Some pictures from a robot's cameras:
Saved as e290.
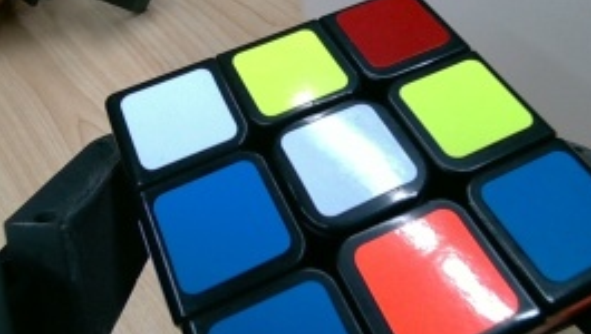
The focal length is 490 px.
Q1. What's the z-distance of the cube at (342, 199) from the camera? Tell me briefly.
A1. The cube at (342, 199) lies at roughly 7.2cm from the camera.

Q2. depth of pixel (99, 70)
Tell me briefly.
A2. The camera sees pixel (99, 70) at a depth of 29.3cm.

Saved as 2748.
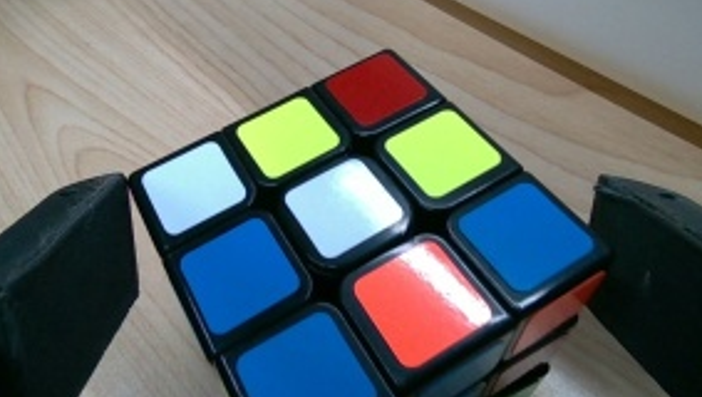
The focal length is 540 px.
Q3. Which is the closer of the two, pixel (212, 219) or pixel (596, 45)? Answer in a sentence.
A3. When pixel (212, 219) and pixel (596, 45) are compared by distance to the camera, the closer is pixel (212, 219).

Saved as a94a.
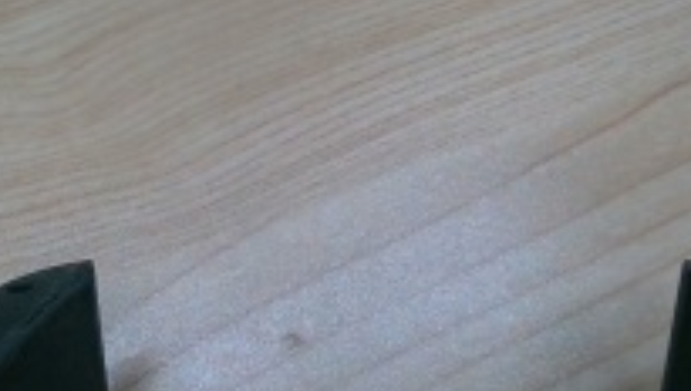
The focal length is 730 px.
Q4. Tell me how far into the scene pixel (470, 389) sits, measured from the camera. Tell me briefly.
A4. Pixel (470, 389) appears at a camera distance of 10.9cm.

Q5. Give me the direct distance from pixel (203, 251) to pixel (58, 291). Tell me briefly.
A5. A string stretched from pixel (203, 251) to pixel (58, 291) would measure 4.1cm.

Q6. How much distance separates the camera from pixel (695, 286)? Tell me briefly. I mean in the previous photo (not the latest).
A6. The estimated depth of pixel (695, 286) from the camera is 7.3cm.

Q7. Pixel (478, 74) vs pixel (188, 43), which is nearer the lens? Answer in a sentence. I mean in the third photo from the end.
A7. Comparing pixel (478, 74) with pixel (188, 43), the nearer to the camera is pixel (478, 74).

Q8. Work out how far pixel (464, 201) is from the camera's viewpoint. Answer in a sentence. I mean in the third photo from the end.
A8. Relative to the camera, pixel (464, 201) sits at a depth of 7.2cm.

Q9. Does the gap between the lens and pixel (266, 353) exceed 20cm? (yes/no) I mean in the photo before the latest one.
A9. No.

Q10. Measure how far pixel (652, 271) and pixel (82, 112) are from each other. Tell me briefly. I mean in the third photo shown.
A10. From pixel (652, 271) to pixel (82, 112) it is 10.2cm.

